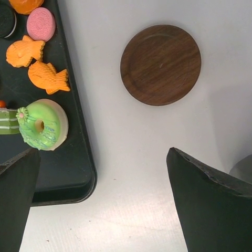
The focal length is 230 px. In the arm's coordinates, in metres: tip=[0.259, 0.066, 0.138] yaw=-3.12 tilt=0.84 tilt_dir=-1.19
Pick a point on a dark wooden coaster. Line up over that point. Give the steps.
Dark wooden coaster: at (160, 64)
Where the gripper would land: (144, 128)
Offset right in the picture ≈ 0.019 m
Offset up in the picture ≈ 0.074 m
Picture right, in the arm's axes = (cos(yaw), sin(yaw)) = (cos(-3.12), sin(-3.12)) = (-1.000, -0.022)
Picture up, in the arm's axes = (-sin(yaw), cos(yaw)) = (0.022, -1.000)
Move = offset right × picture right + offset up × picture up = 0.019 × (-1.000, -0.022) + 0.074 × (0.022, -1.000) = (-0.017, -0.074) m
Goal = tip + move = (0.259, 0.066) + (-0.017, -0.074) = (0.242, -0.008) m
Length of the move = √((-0.017)² + (-0.074)²) = 0.076 m
Lined up before moving (within 0.02 m)? 0.076 ≥ 0.02, so no
